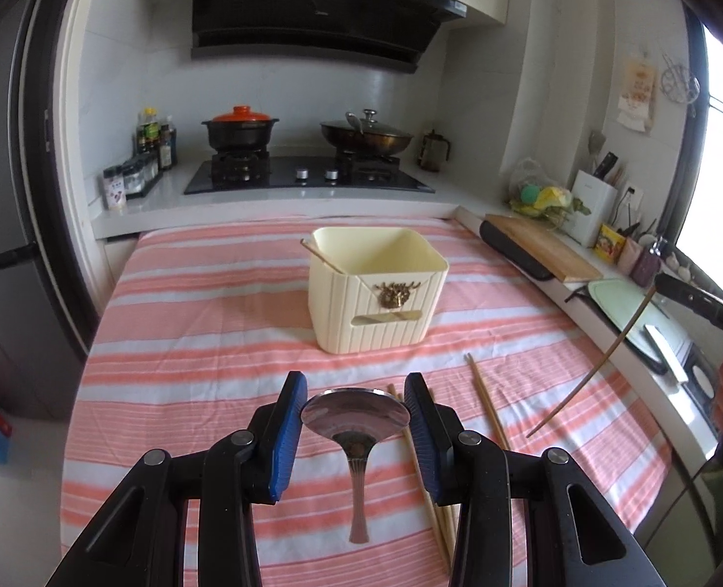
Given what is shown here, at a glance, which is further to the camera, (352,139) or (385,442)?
(352,139)

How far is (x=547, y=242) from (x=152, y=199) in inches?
42.33

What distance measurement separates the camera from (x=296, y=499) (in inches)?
9.16

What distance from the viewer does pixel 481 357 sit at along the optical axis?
1.403 feet

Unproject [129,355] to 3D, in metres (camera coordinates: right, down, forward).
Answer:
(-0.316, 0.082, 0.317)

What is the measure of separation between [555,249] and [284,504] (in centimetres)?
79.5

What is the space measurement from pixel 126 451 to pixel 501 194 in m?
1.23

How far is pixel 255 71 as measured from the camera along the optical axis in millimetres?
891

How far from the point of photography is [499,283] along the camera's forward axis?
62.3cm

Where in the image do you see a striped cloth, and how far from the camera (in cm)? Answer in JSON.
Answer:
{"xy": [200, 322], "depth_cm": 39.4}

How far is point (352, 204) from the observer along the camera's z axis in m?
0.76

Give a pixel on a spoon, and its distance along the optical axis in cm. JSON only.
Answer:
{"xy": [356, 420], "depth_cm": 9.8}

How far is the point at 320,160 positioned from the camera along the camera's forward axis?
42.08 inches

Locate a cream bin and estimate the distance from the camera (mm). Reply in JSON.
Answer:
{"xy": [376, 298], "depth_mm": 355}

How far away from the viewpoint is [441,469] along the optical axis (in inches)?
2.68

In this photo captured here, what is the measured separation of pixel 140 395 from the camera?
277 millimetres

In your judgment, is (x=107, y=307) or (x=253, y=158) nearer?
(x=107, y=307)

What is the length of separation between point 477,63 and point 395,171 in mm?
630

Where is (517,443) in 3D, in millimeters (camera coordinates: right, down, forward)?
(197, 186, 310)

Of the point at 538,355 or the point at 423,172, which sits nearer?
the point at 538,355
